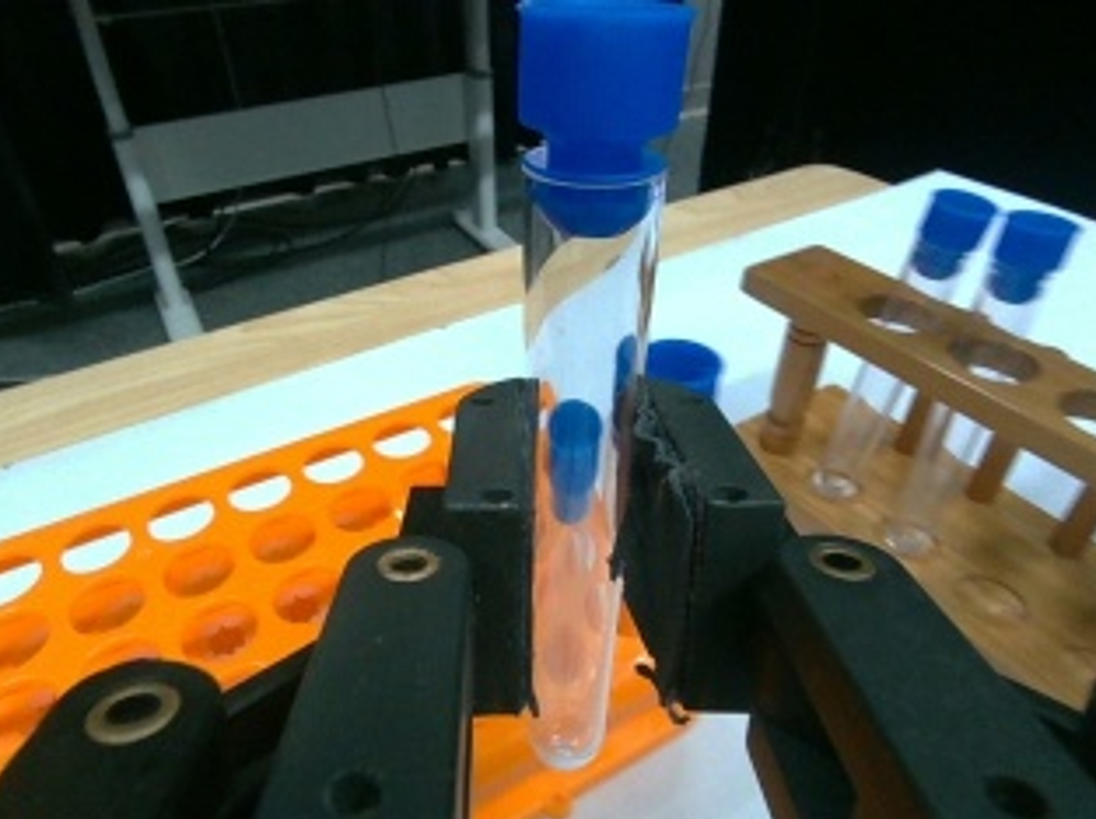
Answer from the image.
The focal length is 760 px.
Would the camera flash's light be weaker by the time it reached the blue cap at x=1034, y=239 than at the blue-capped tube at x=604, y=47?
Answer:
yes
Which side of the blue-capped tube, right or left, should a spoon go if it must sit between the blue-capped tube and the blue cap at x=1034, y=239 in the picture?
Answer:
right
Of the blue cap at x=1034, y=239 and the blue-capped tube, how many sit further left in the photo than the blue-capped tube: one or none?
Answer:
none
